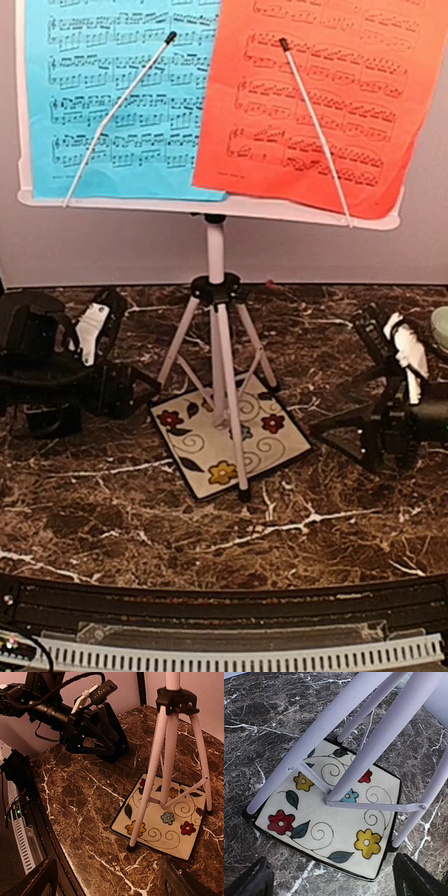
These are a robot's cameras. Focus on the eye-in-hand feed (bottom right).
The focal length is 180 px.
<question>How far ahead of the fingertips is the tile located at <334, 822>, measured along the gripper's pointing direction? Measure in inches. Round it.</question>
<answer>Approximately 6 in</answer>
